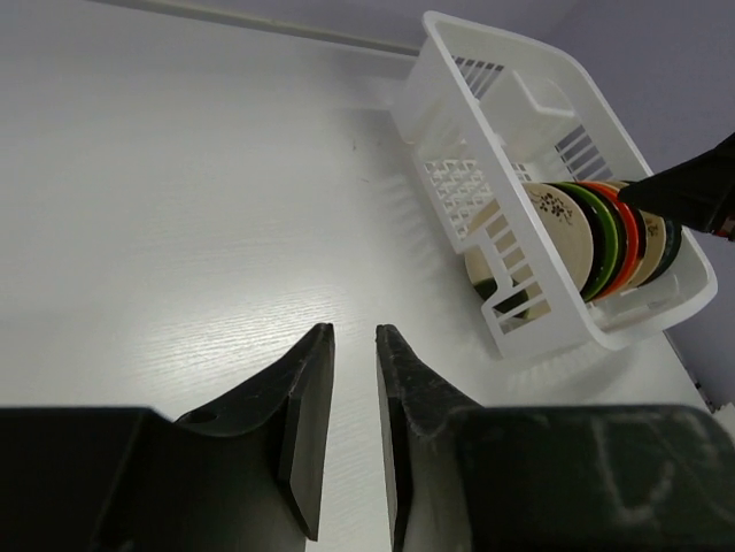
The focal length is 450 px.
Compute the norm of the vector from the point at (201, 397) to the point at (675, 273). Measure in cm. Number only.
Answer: 59.2
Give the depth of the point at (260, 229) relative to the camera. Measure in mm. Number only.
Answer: 452
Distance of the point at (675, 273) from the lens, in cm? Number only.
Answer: 58.5
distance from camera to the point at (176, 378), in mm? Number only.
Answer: 353
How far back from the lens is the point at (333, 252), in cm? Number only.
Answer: 48.2
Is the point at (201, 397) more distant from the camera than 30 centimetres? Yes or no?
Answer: yes
